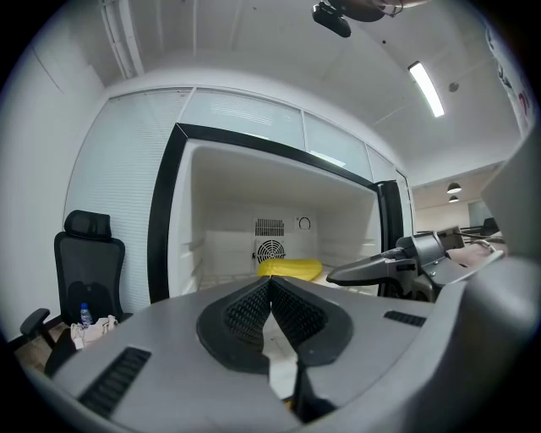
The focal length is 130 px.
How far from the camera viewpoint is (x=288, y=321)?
0.079 metres

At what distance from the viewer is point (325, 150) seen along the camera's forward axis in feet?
3.552

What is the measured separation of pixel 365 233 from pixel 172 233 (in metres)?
0.348

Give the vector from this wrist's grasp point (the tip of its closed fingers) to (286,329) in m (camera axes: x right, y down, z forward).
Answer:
(0.005, 0.037, -0.030)

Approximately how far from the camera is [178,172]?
102 millimetres

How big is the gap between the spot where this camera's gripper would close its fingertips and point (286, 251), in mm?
255

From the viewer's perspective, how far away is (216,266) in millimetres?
279

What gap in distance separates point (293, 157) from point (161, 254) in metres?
0.178

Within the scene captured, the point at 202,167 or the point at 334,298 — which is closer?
the point at 334,298

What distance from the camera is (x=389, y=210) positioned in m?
0.219

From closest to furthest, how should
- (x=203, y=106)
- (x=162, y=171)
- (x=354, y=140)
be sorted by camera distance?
1. (x=162, y=171)
2. (x=203, y=106)
3. (x=354, y=140)

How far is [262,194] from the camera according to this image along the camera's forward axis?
0.825ft

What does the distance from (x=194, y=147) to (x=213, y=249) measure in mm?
236

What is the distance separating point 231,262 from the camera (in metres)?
0.294

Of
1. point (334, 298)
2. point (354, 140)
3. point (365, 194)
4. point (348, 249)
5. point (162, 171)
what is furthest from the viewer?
point (354, 140)

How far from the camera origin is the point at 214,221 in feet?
0.956

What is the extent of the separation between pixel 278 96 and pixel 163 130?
1086 mm

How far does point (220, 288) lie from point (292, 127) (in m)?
1.260

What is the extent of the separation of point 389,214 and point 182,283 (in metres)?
0.372

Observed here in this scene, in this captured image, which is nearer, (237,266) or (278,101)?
(237,266)

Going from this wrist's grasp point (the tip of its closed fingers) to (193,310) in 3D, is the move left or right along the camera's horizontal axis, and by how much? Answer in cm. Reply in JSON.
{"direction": "left", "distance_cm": 4.9}

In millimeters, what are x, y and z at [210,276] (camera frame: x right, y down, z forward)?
(-136, 140, 259)

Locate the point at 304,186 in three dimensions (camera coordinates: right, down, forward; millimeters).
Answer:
(59, -49, 214)

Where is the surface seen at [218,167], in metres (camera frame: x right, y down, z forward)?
(-0.064, -0.059, 0.145)

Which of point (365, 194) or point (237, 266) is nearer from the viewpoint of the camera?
point (365, 194)

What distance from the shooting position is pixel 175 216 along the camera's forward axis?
98 mm

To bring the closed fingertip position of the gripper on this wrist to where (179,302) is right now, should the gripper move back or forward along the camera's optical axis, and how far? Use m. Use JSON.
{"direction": "back", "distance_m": 0.052}
